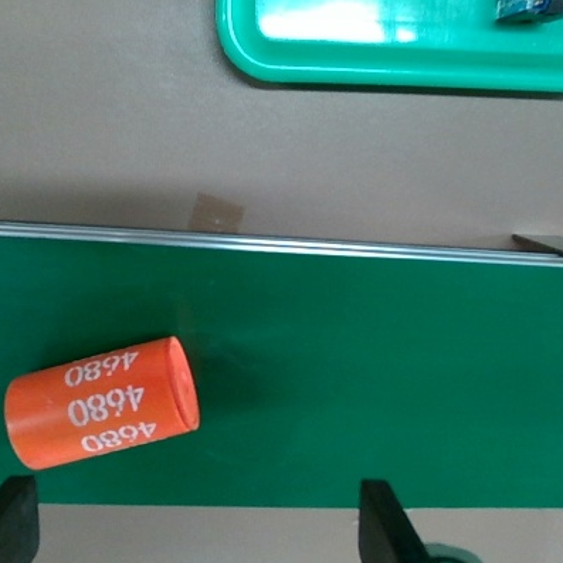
**Question:** Viewing the camera frame through a mirror by mistake, on which side of the gripper would the orange cylinder at (121, 399) seem to be, left or right?
**Answer:** right

**Question:** To move the orange cylinder at (121, 399) away from the middle of the image, do I slide it left or right?
**Answer:** left

